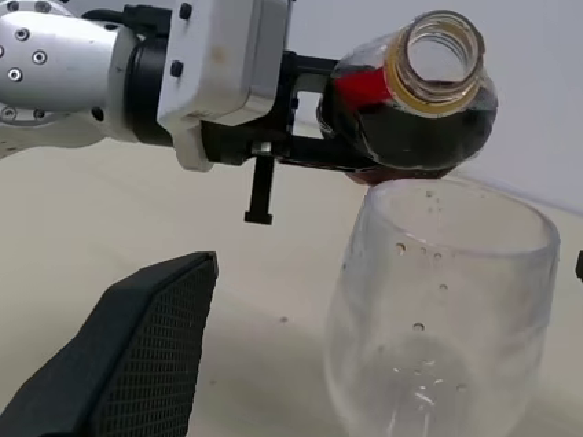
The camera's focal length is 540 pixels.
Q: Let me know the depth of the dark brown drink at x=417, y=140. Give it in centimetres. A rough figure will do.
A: Roughly 18 centimeters.
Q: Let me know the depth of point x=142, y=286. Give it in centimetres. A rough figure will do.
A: Roughly 8 centimeters.
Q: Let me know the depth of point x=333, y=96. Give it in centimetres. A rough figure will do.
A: Roughly 20 centimeters.
